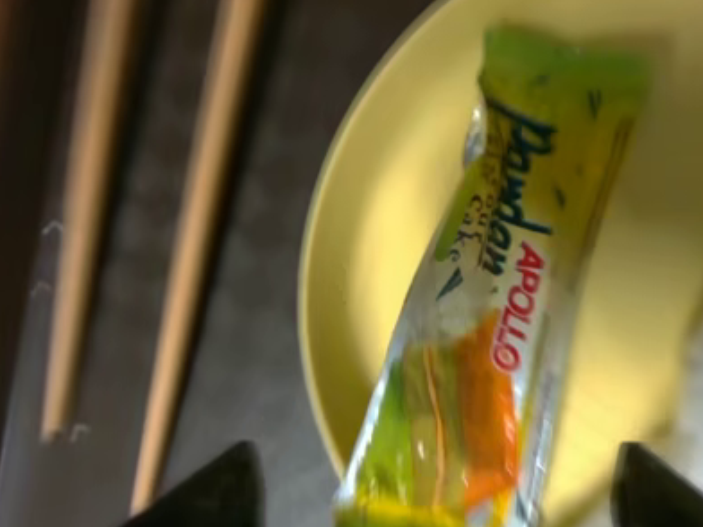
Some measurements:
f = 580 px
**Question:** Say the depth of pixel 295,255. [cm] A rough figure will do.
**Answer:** 18 cm or so.

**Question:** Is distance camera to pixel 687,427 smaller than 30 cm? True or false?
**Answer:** true

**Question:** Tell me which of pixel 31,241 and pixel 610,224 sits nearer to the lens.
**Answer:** Pretty sure it's pixel 610,224.

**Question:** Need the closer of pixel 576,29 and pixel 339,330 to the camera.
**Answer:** Pixel 576,29, it seems.

